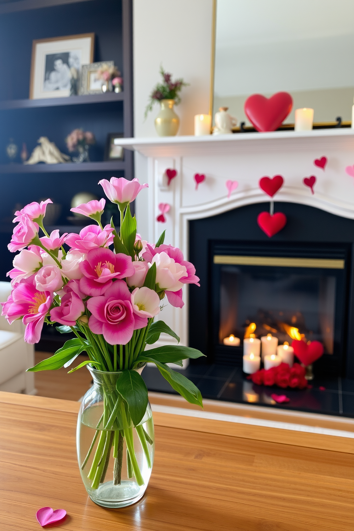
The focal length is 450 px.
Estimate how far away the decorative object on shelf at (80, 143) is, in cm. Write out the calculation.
Opposite edges: (80, 128), (80, 162)
Real size ≈ 23.2 cm
Apparent size = 162 - 128 = 34 px
Distance from the camera = focal length × real size / apparent size = 450 × 23.2 / 34 = 307.1 cm
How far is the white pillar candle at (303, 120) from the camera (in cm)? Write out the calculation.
Opposite edges: (304, 107), (304, 130)
Real size ≈ 11.7 cm
Apparent size = 130 - 107 = 23 px
Distance from the camera = focal length × real size / apparent size = 450 × 11.7 / 23 = 228.9 cm
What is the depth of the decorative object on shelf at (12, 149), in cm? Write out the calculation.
Opposite edges: (11, 137), (11, 161)
Real size ≈ 17.3 cm
Apparent size = 161 - 137 = 24 px
Distance from the camera = focal length × real size / apparent size = 450 × 17.3 / 24 = 324.4 cm
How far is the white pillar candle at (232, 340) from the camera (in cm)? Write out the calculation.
Opposite edges: (223, 340), (240, 340)
Real size ≈ 10.6 cm
Apparent size = 240 - 223 = 17 px
Distance from the camera = focal length × real size / apparent size = 450 × 10.6 / 17 = 280.6 cm
